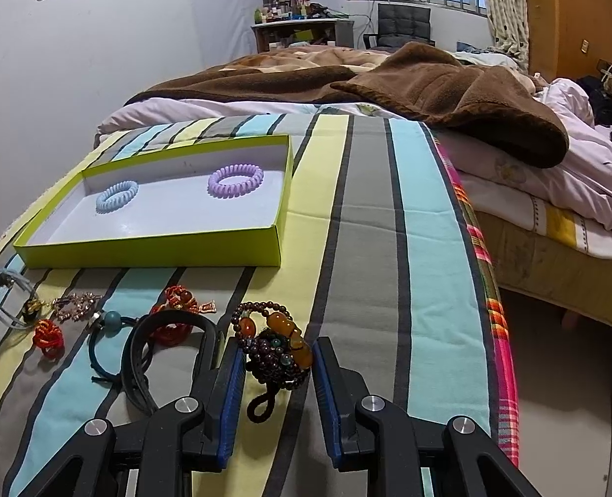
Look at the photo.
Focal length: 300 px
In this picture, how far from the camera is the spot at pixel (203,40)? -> Roughly 163.1cm.
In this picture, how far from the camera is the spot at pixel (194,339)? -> Roughly 16.4cm.
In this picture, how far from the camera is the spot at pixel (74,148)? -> Roughly 108.0cm.
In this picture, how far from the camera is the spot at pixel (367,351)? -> Roughly 15.3cm.
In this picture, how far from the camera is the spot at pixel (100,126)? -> Roughly 69.5cm.
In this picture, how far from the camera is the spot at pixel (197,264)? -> Roughly 20.5cm.
